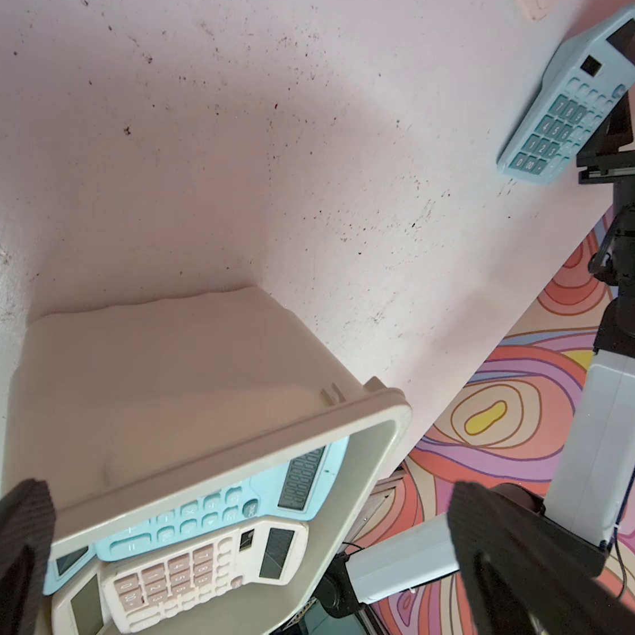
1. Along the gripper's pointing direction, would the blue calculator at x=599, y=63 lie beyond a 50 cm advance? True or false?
false
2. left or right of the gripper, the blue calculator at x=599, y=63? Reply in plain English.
The side of the gripper that the blue calculator at x=599, y=63 is on is the right.
